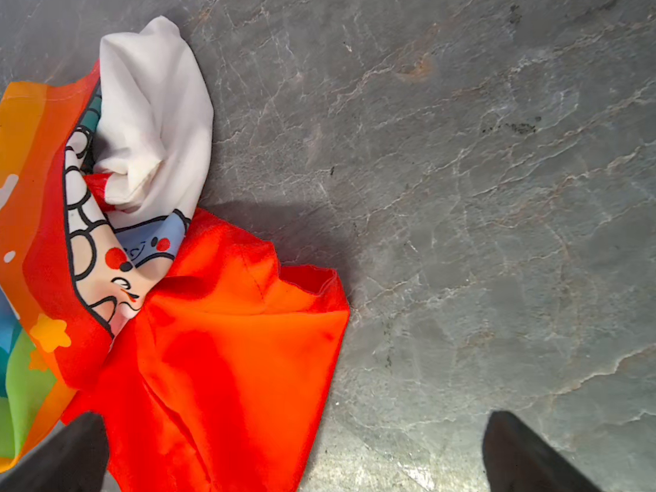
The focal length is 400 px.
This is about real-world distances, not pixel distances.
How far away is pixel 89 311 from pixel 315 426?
15.4cm

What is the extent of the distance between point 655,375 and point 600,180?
85 mm

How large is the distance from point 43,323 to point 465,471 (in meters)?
0.27

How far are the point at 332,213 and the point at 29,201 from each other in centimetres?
20.3

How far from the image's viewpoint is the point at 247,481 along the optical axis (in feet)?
0.83

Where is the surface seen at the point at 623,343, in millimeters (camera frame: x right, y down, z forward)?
(135, 41, 201)

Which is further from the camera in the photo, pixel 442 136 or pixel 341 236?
pixel 341 236

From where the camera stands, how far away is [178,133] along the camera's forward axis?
0.27 metres

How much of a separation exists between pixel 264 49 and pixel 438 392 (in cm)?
23.7

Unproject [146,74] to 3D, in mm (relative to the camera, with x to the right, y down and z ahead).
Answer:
(-130, -114, 262)

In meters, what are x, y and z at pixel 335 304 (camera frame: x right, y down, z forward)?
(0.003, 0.031, 0.239)

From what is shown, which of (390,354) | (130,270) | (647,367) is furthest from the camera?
(390,354)

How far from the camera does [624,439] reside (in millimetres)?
203

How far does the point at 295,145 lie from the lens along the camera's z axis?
0.868 feet

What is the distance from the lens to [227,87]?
0.29m

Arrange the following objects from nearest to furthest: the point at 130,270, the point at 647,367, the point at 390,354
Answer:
the point at 647,367 < the point at 130,270 < the point at 390,354

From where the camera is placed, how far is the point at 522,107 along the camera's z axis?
212 millimetres

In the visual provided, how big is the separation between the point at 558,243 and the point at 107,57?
29.7 cm

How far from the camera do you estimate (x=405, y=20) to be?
23.3cm

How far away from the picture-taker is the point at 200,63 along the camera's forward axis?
0.971 ft

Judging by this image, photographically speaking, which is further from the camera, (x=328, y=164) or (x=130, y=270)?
(x=328, y=164)

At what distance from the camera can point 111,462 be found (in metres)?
0.30
